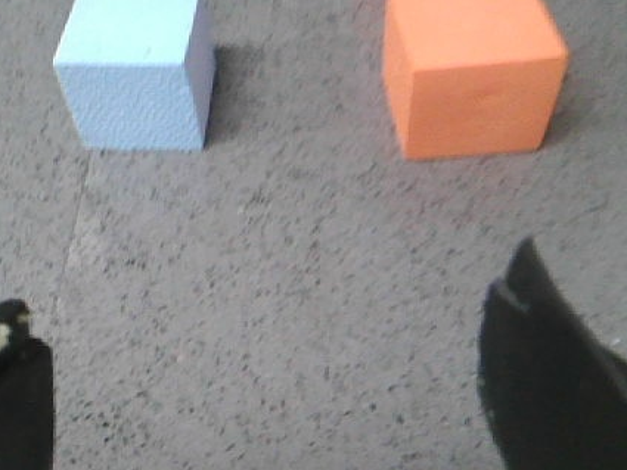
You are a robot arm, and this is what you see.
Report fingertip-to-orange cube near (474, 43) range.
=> 220 mm
